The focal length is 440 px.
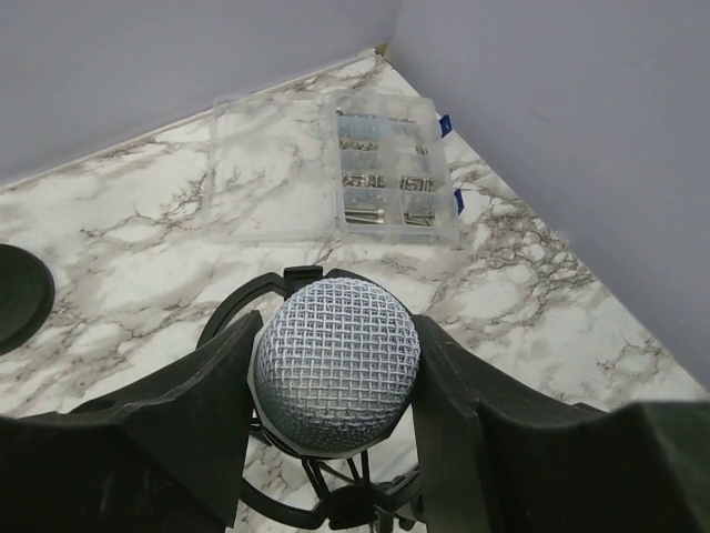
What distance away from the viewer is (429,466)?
0.377 ft

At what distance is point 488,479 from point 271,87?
1.927 ft

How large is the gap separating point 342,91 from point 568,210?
1.115 feet

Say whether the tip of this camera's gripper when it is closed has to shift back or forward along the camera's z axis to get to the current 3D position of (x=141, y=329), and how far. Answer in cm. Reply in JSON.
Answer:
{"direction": "forward", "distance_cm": 25.0}

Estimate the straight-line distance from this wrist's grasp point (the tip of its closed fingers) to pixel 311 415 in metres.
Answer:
0.041

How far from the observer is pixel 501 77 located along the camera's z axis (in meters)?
0.547

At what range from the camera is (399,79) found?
625 mm

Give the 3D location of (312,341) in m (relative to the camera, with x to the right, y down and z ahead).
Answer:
(-0.012, 0.019, 0.118)

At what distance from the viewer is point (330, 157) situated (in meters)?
0.531

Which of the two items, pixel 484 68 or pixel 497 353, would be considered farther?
pixel 484 68

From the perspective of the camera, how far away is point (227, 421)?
10.7 cm

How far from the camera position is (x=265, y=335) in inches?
4.84

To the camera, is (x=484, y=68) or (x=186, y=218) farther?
(x=484, y=68)

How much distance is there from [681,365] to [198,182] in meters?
0.602

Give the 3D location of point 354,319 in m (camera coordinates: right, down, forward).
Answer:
(-0.001, 0.013, 0.122)

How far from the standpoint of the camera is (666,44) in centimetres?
40.4

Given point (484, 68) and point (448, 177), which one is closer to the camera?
point (448, 177)

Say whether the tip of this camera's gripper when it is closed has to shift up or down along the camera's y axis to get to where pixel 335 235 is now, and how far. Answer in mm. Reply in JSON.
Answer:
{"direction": "up", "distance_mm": 59}

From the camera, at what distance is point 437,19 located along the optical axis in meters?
0.578

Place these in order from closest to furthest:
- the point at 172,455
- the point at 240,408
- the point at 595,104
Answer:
the point at 172,455 < the point at 240,408 < the point at 595,104

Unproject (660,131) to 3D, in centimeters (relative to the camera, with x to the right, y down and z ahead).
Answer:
(31.1, -14.4, 44.1)

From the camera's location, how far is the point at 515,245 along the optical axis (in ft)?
1.746

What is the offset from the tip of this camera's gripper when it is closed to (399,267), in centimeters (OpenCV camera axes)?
(5.3, -2.4, 33.5)

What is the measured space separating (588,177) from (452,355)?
51.1 cm

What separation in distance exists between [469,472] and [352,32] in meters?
0.636

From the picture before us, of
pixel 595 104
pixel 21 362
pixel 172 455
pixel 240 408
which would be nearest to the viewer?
pixel 172 455

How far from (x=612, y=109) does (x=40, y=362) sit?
0.613 meters
